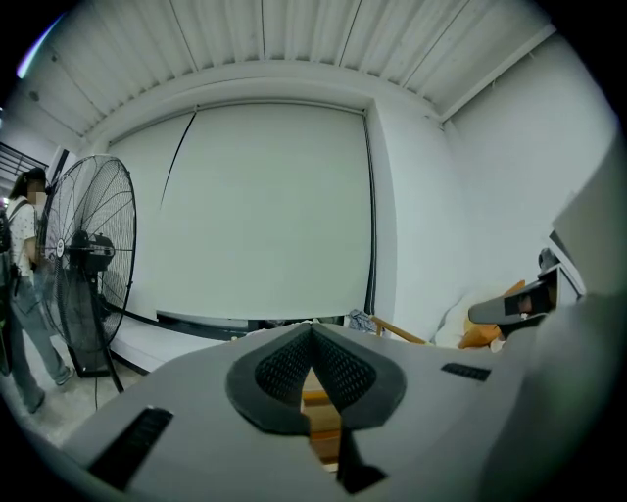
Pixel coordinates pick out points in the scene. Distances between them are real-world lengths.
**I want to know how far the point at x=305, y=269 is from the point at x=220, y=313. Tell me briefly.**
Best guess: 67.3 cm.

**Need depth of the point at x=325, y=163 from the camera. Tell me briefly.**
Somewhere near 106.2 cm.

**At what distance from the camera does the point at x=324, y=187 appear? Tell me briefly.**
The point at x=324, y=187 sits about 105.1 cm away.

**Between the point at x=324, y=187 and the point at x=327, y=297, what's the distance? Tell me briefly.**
Just about 81.8 cm.

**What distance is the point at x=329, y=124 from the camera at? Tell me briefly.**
108.5 cm.

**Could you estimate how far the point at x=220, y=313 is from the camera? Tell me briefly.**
Estimated at 89.8 cm.

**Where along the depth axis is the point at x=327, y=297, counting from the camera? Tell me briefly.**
It's about 104.8 cm away.

